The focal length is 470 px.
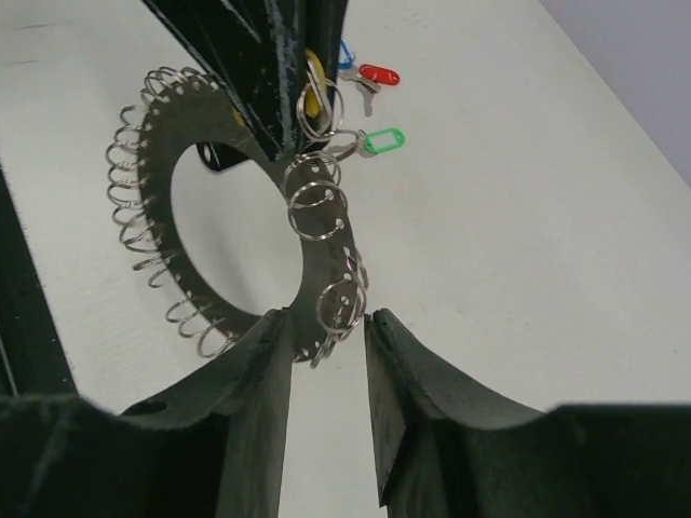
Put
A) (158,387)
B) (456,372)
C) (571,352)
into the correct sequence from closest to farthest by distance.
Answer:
(456,372) < (158,387) < (571,352)

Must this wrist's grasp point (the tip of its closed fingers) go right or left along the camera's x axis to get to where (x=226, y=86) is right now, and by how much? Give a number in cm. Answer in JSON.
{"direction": "left", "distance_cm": 3.4}

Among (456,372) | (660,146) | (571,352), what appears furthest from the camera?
(660,146)

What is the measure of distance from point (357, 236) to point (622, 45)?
0.463 m

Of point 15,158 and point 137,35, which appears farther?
point 137,35

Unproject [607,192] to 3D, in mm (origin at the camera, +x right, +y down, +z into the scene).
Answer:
(301, -76, 541)

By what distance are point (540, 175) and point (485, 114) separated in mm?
93

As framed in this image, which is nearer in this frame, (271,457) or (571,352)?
(271,457)

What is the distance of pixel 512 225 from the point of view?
0.479m

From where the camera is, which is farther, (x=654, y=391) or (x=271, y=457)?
(x=654, y=391)

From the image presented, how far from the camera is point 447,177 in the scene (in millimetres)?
481

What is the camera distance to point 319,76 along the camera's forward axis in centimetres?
14.6

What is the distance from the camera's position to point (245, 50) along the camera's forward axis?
0.473 ft

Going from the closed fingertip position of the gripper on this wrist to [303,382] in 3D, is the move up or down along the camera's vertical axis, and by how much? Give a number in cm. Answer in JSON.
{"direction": "down", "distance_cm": 7.5}

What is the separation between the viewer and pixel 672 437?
0.032m

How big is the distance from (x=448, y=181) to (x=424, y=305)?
0.469ft

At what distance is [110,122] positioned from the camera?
0.398 meters

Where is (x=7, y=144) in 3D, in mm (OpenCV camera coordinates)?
(-271, -92, 363)

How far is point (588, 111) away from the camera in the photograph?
0.597 metres

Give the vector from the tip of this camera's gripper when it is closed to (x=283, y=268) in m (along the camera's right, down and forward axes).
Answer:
(-0.046, -0.011, 0.237)

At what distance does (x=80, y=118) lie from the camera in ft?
1.283

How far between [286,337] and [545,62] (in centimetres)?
62.5

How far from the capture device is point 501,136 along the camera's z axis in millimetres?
529

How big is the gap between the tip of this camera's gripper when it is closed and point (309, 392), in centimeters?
21.8

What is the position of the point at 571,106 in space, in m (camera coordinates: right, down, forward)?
(0.283, -0.192, 0.590)

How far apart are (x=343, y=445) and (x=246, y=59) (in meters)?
0.281

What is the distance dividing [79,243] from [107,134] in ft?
0.344
